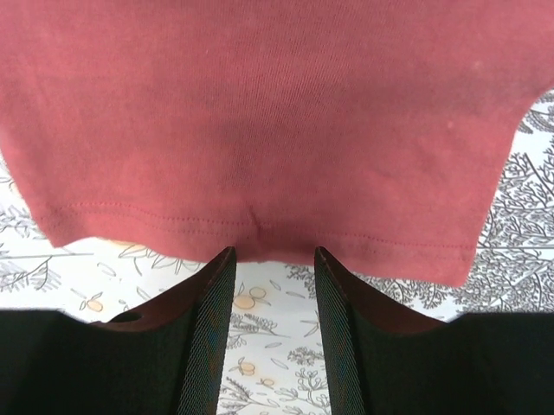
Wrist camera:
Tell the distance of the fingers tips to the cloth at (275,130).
Approx. 55 mm
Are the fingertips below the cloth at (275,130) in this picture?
Yes
